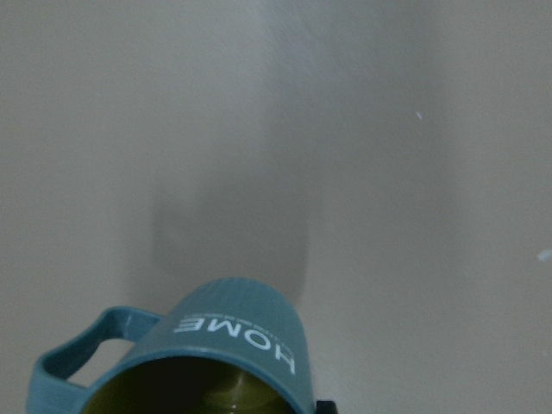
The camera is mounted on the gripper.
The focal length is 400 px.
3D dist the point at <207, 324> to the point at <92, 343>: 7 cm
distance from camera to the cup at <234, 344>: 13 cm
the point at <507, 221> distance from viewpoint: 25 cm
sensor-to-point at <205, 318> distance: 14 cm
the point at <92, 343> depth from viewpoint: 17 cm
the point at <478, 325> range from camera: 25 cm
